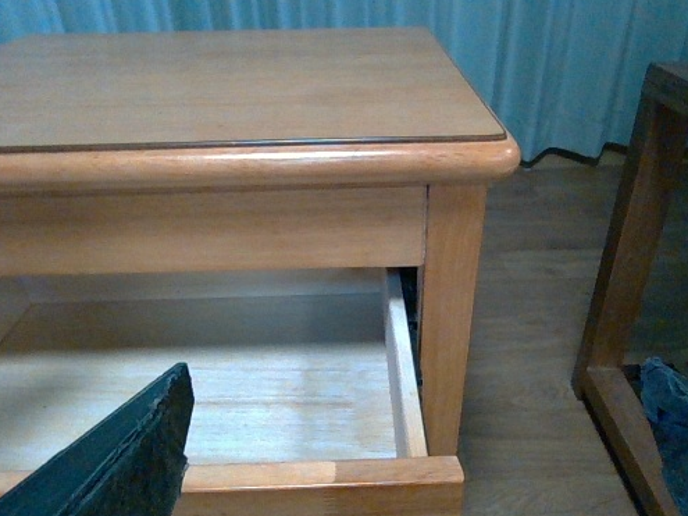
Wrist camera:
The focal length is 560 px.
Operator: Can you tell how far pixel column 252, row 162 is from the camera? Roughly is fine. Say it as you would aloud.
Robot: Three hundred fifteen millimetres
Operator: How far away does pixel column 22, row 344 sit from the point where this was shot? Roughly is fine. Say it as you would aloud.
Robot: Four hundred eighty-eight millimetres
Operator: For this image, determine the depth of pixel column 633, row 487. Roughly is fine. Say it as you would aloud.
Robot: Six hundred seventy-three millimetres
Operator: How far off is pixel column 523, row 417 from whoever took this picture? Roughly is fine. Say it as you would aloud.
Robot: Seven hundred seventy-four millimetres
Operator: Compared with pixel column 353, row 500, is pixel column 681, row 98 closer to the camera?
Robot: No
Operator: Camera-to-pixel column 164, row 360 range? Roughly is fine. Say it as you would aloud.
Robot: Four hundred sixty-three millimetres
